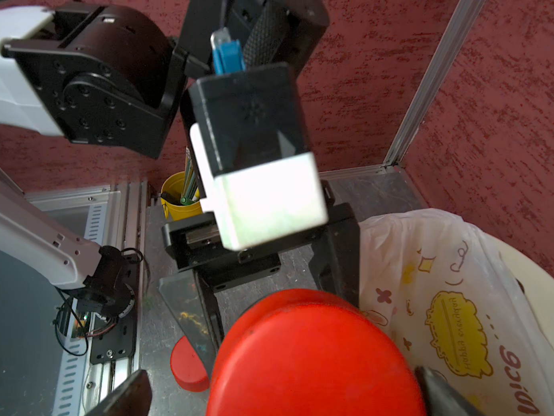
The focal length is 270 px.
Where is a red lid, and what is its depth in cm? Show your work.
Position in the image: (315, 403)
Endpoints: (211, 384), (417, 383)
Size in the image = √((417 − 211)² + (384 − 383)²) = 206 px
Real size ≈ 5.9 cm
Depth = focal length × real size / size in the image = 270 × 5.9 / 206 = 7.7 cm
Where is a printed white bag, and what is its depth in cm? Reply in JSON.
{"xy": [443, 298], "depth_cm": 33.6}
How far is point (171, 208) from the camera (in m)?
0.54
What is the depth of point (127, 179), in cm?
69.4
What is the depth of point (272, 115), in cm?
7.4
